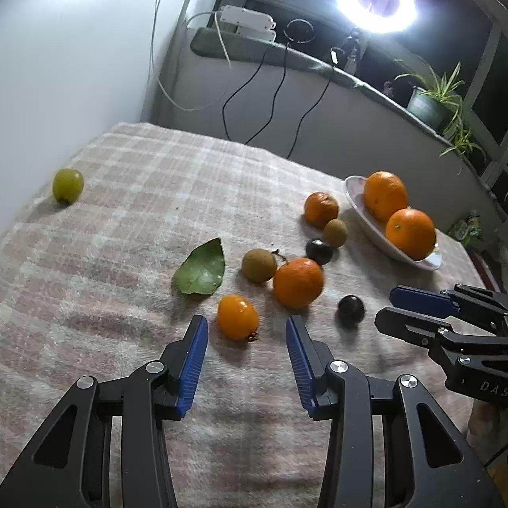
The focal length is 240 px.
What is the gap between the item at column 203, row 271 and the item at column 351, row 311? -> About 0.092 metres
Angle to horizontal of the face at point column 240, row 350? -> About 0°
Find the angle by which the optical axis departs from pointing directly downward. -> About 46°
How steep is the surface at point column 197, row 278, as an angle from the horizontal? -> About 6°
